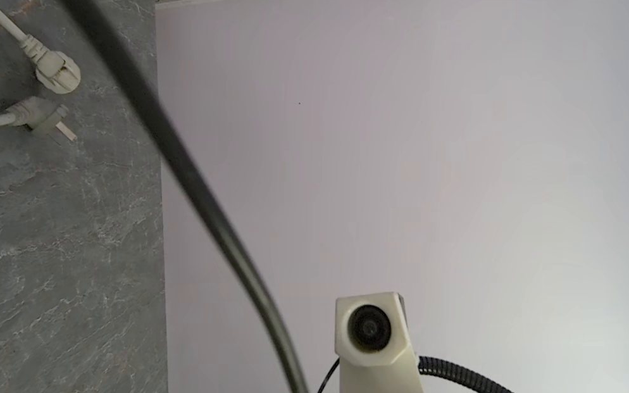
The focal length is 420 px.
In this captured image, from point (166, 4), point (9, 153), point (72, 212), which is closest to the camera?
point (9, 153)

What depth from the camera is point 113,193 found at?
18.41 inches

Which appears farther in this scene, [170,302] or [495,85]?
[170,302]

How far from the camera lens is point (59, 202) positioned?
15.29 inches

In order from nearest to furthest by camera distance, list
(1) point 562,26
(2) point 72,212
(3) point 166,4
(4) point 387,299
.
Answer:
(4) point 387,299
(2) point 72,212
(1) point 562,26
(3) point 166,4

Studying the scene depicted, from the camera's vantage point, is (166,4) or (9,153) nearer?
(9,153)

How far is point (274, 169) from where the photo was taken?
640mm

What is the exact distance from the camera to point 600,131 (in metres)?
0.581

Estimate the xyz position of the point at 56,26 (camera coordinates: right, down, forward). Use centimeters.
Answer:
(-24.3, -15.0, 39.2)

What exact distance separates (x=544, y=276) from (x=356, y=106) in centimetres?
34.0

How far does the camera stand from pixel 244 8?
0.643 m

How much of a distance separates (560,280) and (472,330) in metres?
0.133

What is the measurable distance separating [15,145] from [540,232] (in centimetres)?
61.3

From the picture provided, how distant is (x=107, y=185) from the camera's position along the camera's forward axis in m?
0.459

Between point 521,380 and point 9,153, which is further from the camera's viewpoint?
point 521,380

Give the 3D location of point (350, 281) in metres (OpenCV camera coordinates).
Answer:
(0.053, 0.117, 0.628)

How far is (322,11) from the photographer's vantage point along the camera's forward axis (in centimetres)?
62.8

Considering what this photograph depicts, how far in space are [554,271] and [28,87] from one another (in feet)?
2.113

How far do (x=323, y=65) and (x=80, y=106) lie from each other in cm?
33.8

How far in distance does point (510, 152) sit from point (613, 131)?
13.1 centimetres

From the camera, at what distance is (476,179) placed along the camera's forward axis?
23.71 inches

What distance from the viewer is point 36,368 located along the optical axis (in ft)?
1.159

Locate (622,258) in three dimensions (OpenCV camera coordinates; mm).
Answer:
(411, 77, 580)
